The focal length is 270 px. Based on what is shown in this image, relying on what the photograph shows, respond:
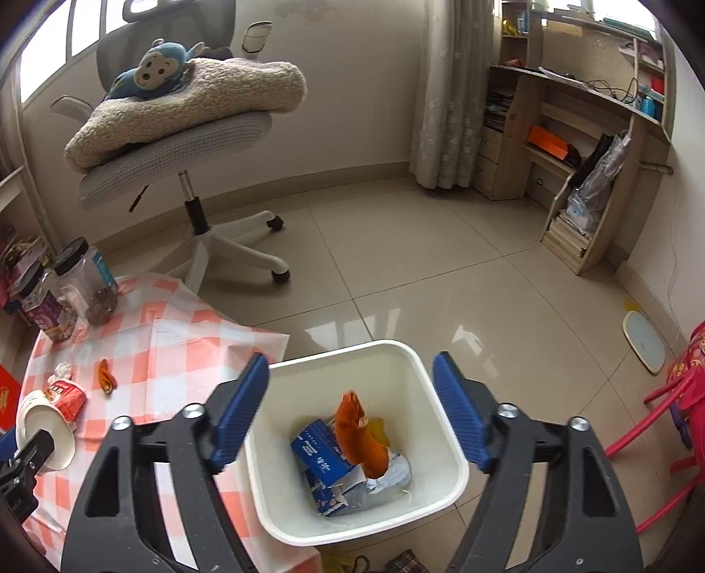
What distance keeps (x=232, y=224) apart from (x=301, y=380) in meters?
0.700

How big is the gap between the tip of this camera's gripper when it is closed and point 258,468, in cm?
21.6

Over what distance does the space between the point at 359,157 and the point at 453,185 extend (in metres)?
0.527

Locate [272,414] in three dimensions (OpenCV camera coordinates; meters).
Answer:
(-0.116, 0.184, 0.352)

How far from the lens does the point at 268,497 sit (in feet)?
0.724

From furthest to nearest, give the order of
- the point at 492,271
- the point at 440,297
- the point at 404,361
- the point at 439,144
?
the point at 439,144 > the point at 492,271 > the point at 440,297 > the point at 404,361

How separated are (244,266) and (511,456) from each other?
3.068 ft

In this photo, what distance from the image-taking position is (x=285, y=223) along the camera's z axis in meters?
1.073

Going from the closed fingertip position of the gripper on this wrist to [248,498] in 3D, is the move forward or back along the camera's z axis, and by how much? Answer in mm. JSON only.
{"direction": "forward", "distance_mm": 86}

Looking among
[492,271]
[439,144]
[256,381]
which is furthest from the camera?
[439,144]

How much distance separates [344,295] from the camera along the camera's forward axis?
2.582 ft

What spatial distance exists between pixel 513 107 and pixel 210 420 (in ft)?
4.702

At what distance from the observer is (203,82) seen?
1.129 feet

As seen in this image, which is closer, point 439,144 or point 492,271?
point 492,271

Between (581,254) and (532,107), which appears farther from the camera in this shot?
(532,107)

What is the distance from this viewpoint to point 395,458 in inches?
16.05

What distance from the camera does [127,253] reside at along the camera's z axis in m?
1.013

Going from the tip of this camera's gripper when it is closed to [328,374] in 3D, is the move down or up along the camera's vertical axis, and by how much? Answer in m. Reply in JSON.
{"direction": "down", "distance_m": 0.080}

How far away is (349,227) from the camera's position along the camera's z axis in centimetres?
104.0

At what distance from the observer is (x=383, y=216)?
3.591 ft

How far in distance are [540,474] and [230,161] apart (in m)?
1.558

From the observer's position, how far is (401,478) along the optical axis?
0.384 metres

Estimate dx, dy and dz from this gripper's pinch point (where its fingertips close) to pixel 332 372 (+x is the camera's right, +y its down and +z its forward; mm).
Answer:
(-28, 77, 222)

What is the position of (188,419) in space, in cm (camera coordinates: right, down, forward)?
(-5.1, 4.1, 6.6)

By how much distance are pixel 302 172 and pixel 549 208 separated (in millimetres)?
1383

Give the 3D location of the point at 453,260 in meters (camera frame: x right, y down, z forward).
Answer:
(0.348, -0.094, 0.888)
